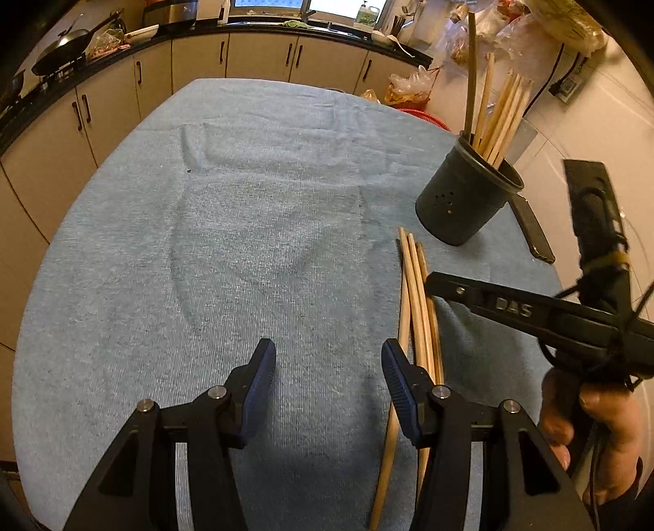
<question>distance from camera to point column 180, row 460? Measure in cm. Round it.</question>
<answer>I'd estimate 10 centimeters.</answer>
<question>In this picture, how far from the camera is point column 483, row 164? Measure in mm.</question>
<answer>Around 164 millimeters.</answer>
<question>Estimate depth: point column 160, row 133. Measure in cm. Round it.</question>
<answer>Somewhere near 22 centimeters.</answer>
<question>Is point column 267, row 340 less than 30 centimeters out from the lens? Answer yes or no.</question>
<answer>yes</answer>
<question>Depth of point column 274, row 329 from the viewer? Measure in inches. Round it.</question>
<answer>I'd estimate 6 inches.</answer>
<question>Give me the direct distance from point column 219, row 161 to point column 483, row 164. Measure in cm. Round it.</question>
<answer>Close to 25 centimeters.</answer>
